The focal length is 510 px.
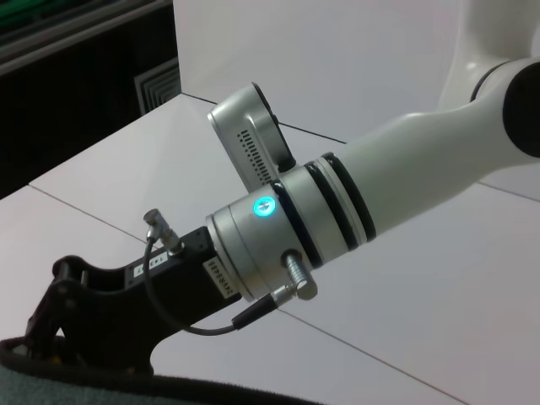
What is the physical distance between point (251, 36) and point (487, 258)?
46.8cm

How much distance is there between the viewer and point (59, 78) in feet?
5.401

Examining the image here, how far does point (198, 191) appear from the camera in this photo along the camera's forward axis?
0.739 metres

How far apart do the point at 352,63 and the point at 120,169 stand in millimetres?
378

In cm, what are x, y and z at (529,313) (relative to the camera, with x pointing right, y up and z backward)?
(28.7, -11.8, -56.2)

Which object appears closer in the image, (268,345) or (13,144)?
(268,345)

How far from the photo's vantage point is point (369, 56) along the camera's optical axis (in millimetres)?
714

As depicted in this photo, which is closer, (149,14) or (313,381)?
(313,381)

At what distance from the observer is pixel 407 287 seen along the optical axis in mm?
595

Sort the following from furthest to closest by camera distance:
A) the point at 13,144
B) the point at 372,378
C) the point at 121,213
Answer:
the point at 13,144
the point at 121,213
the point at 372,378

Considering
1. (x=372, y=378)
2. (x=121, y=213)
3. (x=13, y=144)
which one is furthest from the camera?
(x=13, y=144)

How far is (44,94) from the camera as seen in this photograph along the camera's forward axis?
5.343ft

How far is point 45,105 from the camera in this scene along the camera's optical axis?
166.1 cm

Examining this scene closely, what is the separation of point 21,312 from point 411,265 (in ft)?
1.507

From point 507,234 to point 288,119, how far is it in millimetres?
371

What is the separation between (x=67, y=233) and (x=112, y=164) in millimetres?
149

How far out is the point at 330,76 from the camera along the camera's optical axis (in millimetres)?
761

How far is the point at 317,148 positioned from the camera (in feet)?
2.618

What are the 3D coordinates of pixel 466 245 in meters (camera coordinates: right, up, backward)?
(0.248, -0.051, -0.638)

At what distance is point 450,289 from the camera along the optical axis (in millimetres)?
589

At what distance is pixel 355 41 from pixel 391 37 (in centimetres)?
5.1

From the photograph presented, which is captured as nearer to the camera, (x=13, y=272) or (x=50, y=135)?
(x=13, y=272)

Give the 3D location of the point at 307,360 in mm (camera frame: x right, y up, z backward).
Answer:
(45, -161, -533)
